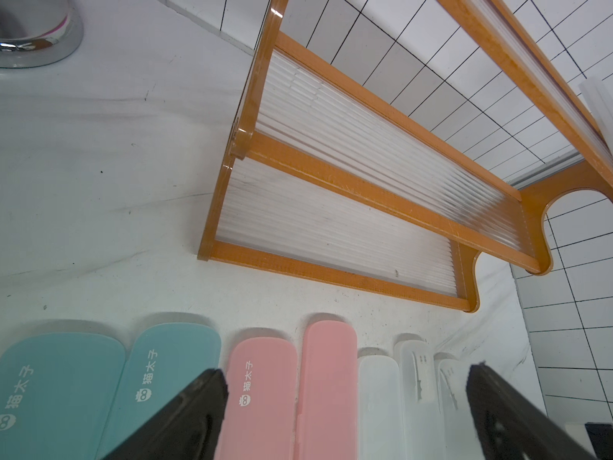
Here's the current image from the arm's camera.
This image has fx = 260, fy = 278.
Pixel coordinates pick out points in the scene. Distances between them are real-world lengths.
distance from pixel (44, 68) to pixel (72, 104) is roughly 42 mm
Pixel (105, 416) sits 227 mm from the camera.
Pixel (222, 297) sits 307 mm from the camera.
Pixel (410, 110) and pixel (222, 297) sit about 526 mm from each other.
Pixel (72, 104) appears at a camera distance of 307 mm.
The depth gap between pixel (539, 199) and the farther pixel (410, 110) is 160 mm.
